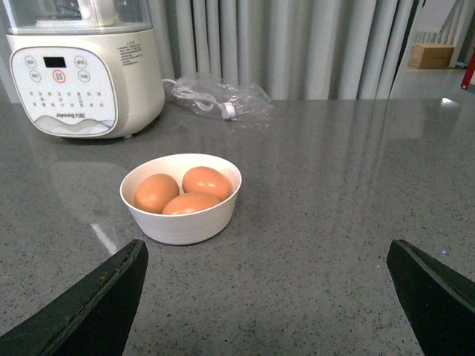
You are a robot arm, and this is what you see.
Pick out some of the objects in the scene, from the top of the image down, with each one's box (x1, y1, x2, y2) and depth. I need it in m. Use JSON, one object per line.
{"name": "white kitchen appliance", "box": [1, 0, 165, 138], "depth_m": 0.402}
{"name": "clear plastic bag", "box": [163, 77, 273, 121], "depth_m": 0.620}
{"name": "white bowl", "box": [120, 154, 242, 245], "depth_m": 0.256}
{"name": "brown egg", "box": [182, 166, 232, 202], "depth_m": 0.302}
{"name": "brown egg", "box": [134, 174, 180, 214], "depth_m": 0.285}
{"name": "brown egg", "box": [163, 192, 220, 215], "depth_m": 0.263}

